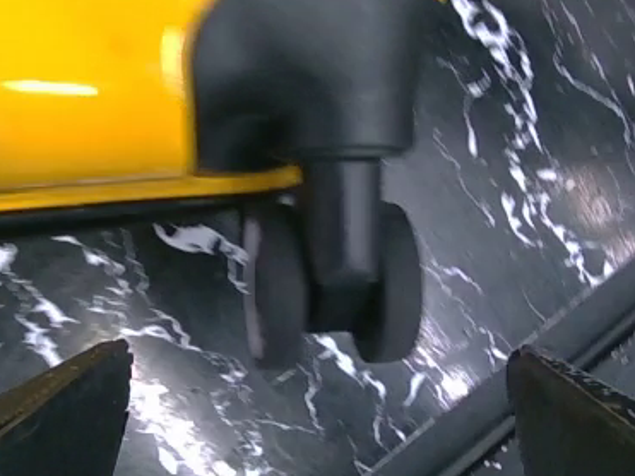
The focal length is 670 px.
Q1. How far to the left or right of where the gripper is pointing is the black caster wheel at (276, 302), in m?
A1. Left by 0.012m

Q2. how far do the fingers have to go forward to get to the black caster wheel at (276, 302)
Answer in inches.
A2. Roughly 1.3in

